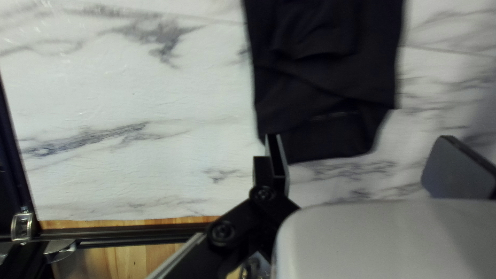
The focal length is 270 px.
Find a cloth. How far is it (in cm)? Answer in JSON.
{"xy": [324, 41], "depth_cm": 27.1}
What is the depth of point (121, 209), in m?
0.370
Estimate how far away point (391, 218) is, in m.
0.074
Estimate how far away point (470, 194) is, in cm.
11.9
